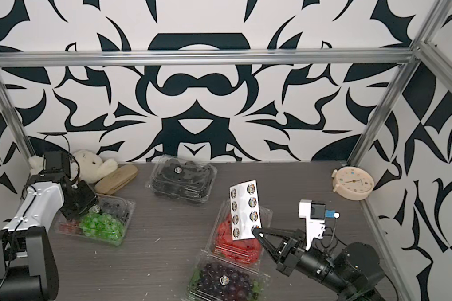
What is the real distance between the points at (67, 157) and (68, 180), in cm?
9.3
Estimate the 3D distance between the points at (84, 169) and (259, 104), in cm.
60.8
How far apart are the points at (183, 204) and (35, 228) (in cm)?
61.0
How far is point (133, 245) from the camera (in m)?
1.021
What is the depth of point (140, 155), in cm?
124.7
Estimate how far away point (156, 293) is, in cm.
91.7
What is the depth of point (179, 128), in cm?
115.6
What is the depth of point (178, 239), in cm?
102.6
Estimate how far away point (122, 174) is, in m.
1.146
